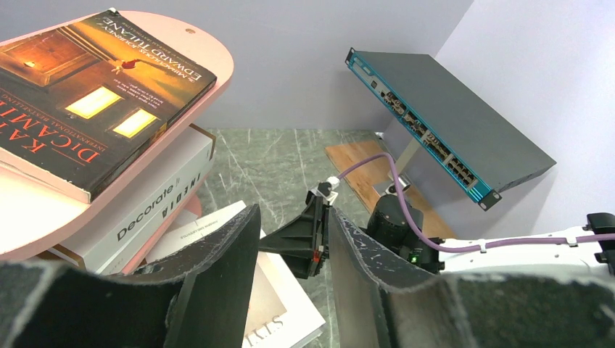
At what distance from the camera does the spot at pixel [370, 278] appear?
About 67 millimeters.
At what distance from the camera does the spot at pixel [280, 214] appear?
About 735 millimeters.
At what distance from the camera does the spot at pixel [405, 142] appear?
About 1068 millimeters.
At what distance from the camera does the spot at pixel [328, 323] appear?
About 599 millimeters.
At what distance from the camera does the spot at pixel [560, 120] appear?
About 700 millimeters.
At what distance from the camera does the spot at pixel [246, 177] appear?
About 773 millimeters.
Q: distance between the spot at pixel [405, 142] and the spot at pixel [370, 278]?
About 1062 millimeters.
